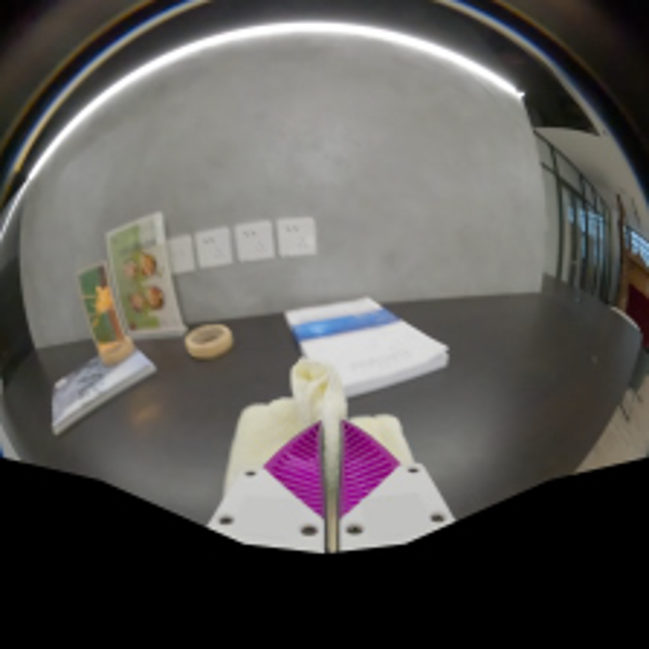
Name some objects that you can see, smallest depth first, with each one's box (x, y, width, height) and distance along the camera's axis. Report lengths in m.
white book: [284, 298, 165, 99]; 0.411 m
tape roll: [99, 336, 37, 29]; 0.427 m
tape roll: [185, 324, 50, 35]; 0.508 m
white wall socket: [168, 235, 29, 40]; 0.541 m
white wall socket: [194, 226, 38, 43]; 0.553 m
white wall socket: [235, 220, 40, 41]; 0.564 m
white wall socket: [275, 217, 41, 41]; 0.574 m

